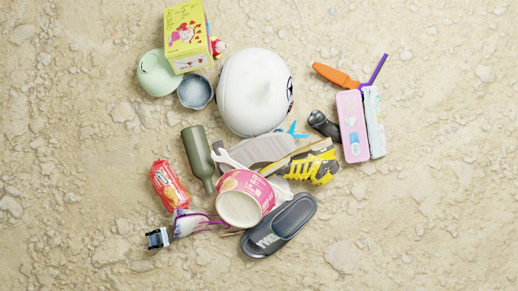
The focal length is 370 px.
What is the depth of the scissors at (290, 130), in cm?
110.6
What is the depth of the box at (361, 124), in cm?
108.0
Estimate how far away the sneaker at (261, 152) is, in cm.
108.5
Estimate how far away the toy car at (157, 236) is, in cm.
109.7
